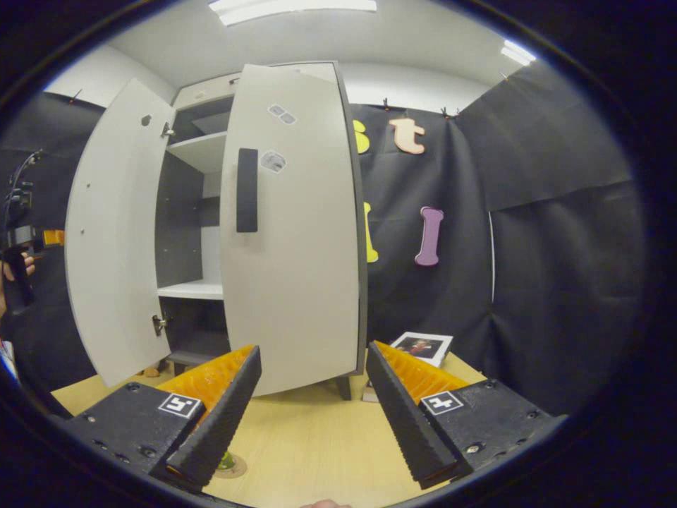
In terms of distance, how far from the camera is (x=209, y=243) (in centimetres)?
69.2

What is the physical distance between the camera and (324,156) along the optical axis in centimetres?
40.8

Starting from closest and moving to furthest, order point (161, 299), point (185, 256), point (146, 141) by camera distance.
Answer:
1. point (146, 141)
2. point (161, 299)
3. point (185, 256)

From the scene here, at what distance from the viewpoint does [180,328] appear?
50.3cm

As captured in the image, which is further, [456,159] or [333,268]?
[456,159]

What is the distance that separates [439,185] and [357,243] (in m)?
0.77

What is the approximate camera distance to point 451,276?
97.1 centimetres

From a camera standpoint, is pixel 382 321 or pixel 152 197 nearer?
pixel 152 197

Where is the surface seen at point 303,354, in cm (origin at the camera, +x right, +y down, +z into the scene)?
(-6.0, 21.4, 38.2)

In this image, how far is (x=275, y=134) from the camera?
0.37m

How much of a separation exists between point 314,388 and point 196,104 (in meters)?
0.97

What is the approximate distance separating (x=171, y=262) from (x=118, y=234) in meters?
0.22

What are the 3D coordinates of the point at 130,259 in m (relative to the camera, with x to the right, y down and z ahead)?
(-0.436, 0.011, 0.326)

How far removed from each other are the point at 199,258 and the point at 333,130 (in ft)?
2.04

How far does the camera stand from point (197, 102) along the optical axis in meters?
0.41

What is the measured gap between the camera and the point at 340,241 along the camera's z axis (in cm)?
42.0

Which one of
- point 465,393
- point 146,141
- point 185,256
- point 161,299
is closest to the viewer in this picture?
point 465,393

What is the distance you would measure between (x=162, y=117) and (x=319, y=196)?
50.7 centimetres

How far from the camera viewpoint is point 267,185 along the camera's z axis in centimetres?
36.5

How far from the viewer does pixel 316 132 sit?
40.2 cm

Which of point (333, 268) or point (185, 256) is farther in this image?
point (185, 256)

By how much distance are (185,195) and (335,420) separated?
80.5 cm

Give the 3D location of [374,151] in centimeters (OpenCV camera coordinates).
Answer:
(18.4, -54.2, 95.3)
